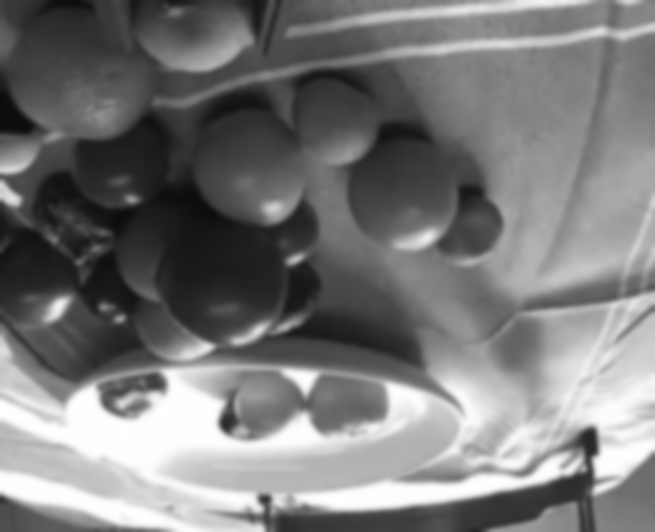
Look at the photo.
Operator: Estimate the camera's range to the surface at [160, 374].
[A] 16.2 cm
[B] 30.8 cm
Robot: B
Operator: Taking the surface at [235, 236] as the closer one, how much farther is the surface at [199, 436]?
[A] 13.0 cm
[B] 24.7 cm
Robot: B
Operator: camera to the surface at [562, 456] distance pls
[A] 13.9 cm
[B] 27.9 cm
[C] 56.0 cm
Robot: C
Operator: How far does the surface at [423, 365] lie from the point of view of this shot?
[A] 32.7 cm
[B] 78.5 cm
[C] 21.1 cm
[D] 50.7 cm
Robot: A
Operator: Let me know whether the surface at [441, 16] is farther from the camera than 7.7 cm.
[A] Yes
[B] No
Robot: A
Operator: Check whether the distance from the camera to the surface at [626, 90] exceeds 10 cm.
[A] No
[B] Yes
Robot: B
